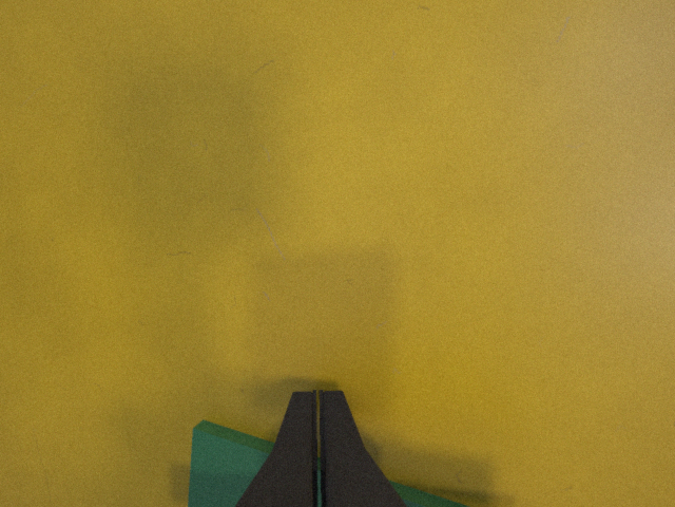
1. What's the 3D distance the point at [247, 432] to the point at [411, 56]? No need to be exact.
122 millimeters
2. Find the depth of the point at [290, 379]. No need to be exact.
130 millimeters
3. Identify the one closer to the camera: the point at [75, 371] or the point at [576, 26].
the point at [576, 26]
